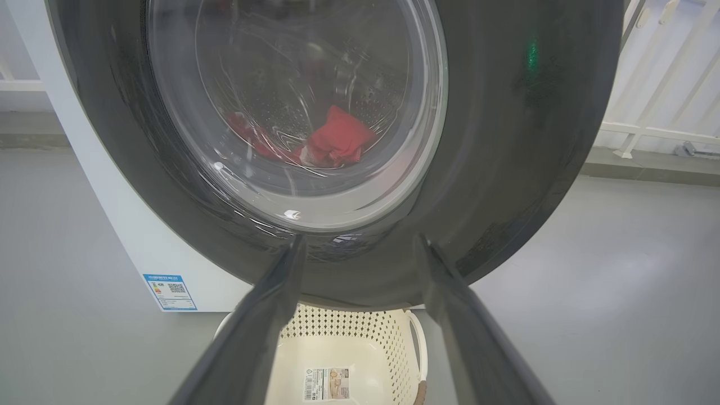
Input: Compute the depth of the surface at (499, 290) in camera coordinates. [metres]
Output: Approx. 0.676 metres
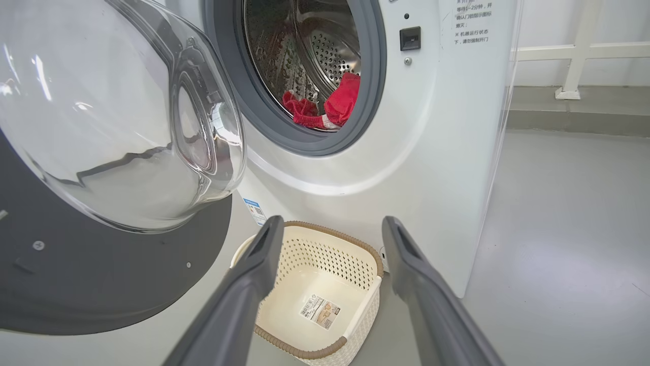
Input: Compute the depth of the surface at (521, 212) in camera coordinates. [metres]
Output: Approx. 0.608 metres
